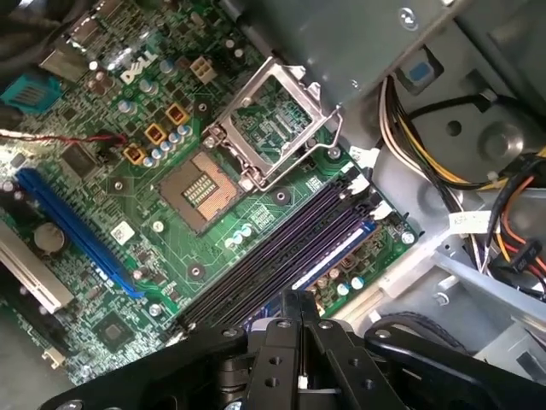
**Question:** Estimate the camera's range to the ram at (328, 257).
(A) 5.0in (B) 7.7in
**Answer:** B

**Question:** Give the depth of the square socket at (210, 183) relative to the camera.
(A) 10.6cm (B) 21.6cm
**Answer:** B

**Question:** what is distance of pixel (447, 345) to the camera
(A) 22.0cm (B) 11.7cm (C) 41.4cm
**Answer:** A

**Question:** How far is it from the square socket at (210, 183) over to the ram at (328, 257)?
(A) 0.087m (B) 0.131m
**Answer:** A

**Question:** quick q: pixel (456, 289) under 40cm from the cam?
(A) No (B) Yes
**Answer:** B

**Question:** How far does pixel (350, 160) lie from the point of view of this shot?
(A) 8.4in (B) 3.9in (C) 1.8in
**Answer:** A

